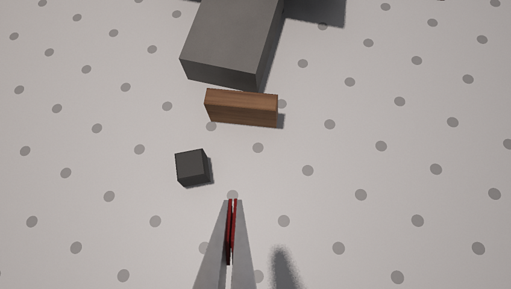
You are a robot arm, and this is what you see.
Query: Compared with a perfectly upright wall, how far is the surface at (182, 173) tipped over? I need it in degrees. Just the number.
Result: 90
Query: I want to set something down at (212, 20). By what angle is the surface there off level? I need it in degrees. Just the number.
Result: 0
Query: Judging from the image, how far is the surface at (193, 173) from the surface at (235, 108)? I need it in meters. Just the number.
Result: 0.063
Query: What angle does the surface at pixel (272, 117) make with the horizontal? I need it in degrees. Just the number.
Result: 90
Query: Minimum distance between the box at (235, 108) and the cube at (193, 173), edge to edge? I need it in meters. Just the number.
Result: 0.034
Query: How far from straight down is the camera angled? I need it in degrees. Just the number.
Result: 21
